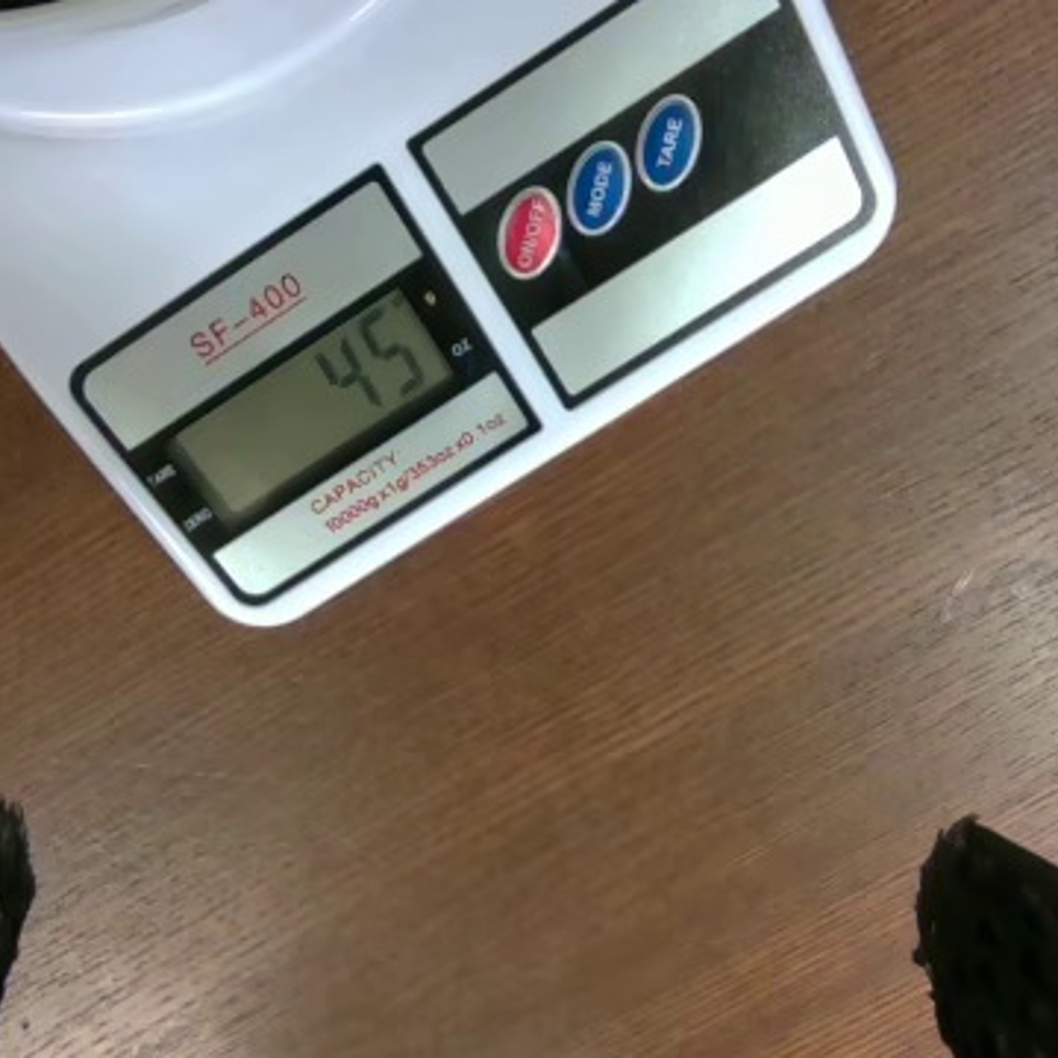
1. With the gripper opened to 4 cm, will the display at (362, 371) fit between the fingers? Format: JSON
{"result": true}
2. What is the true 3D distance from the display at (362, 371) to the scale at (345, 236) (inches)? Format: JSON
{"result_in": 0.9}
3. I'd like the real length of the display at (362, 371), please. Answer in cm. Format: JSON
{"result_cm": 5.1}
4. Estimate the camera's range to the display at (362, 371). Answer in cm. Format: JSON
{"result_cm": 17.6}
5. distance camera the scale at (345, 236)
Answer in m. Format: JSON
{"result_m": 0.167}
